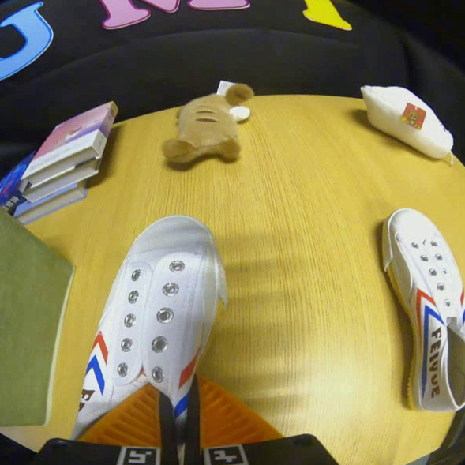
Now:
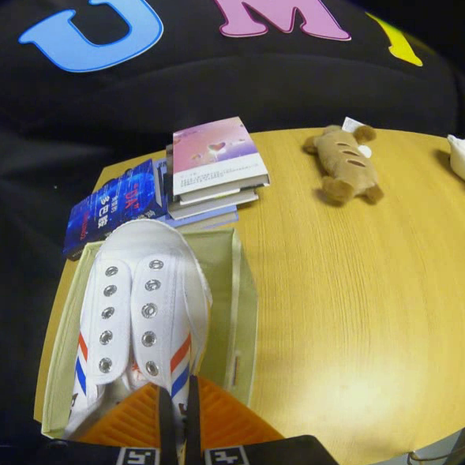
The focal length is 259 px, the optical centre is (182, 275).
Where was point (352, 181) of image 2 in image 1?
[193, 139]
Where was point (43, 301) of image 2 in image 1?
out of view
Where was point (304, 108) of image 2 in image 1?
[194, 84]
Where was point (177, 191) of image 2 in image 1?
[25, 175]
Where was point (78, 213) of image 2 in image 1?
out of view
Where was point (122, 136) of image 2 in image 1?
[30, 133]
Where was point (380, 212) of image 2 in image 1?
[238, 171]
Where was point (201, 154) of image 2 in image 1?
[60, 139]
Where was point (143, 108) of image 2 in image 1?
[42, 106]
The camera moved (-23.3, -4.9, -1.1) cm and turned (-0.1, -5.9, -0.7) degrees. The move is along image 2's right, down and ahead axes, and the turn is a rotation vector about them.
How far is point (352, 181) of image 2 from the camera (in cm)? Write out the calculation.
Same point in image 1: (193, 139)
Lens distortion: too large to triangulate
Depth by eye ≈ 34.2 cm
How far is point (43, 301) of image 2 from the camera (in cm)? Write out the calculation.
Same point in image 1: out of view, so can't triangulate
Depth by eye ≈ 88.4 cm
